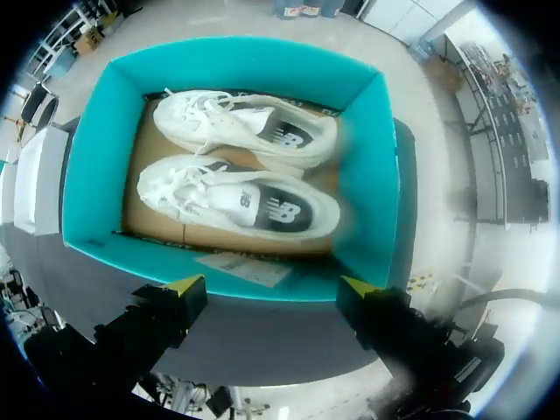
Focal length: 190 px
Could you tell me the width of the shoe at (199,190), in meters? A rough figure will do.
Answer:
0.07 m
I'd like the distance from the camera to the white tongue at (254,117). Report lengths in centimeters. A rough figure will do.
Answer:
19 cm
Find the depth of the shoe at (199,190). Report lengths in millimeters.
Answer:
192 mm
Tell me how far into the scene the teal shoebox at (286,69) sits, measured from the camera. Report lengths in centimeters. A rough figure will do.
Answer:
20 cm
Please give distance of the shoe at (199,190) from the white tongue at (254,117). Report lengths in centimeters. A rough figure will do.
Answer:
10 cm
